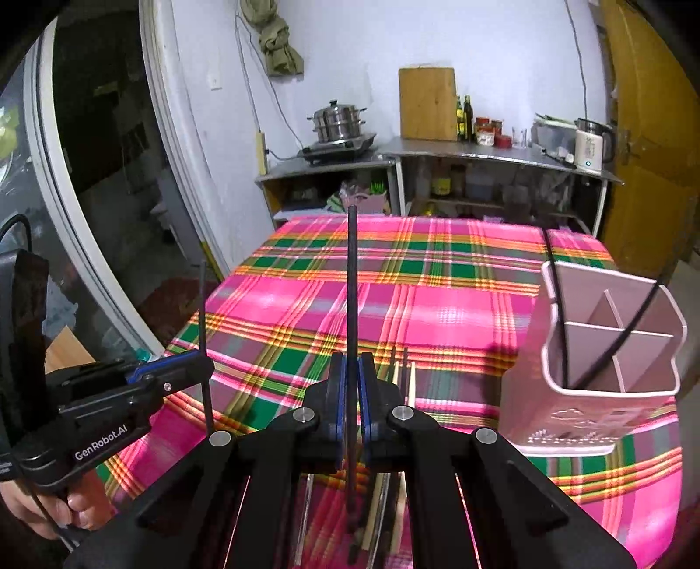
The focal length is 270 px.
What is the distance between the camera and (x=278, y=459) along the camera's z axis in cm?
6.0

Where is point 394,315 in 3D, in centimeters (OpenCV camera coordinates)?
(5.9, 2.7, 34.2)

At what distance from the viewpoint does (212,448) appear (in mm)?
60

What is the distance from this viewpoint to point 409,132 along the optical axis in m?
1.293

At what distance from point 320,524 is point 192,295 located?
6.384 ft

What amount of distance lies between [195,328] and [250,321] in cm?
10.9

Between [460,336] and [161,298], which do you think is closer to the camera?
[460,336]

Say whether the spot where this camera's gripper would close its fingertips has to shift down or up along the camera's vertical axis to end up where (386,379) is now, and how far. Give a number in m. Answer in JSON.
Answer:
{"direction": "down", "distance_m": 0.054}

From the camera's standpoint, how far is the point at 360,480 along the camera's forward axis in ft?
0.640

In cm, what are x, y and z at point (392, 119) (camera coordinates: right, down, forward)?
(25.3, -101.1, 131.1)

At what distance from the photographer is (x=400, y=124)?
4.241 ft

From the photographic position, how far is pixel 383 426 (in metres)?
0.077

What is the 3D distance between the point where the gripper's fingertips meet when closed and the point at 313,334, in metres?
0.218

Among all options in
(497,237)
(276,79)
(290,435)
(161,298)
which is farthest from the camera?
(161,298)

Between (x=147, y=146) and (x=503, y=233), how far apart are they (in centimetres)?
315.9

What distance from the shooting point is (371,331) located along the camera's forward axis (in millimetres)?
328

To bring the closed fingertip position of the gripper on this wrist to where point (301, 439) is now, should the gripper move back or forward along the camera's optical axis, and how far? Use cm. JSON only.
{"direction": "back", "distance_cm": 5.8}

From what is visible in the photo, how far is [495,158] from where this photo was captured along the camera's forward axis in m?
0.884

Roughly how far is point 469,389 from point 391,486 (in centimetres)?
12.3

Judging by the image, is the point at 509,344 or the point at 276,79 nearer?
the point at 509,344

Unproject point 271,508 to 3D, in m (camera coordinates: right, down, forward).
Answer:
(-0.017, 0.048, 0.045)

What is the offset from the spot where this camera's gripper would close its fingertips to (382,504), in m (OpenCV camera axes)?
(0.027, 0.138, 0.044)

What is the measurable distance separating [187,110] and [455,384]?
4.423 ft

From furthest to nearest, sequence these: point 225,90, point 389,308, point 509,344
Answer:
1. point 225,90
2. point 389,308
3. point 509,344

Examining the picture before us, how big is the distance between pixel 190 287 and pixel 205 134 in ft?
4.150

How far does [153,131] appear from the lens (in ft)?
5.891

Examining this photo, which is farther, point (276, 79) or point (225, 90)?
point (276, 79)
